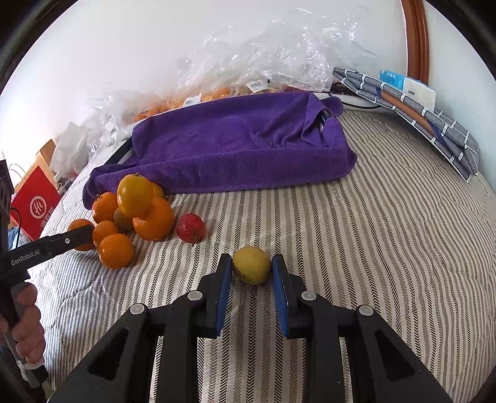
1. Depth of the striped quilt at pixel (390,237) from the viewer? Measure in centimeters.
About 12.5 cm.
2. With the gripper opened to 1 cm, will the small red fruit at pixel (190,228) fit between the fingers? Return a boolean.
False
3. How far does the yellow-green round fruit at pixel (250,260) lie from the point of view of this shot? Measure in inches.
About 4.4 in.
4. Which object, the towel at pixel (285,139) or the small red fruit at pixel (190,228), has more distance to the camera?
The towel.
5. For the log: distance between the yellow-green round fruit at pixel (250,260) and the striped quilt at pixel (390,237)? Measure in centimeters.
About 11.5 cm.
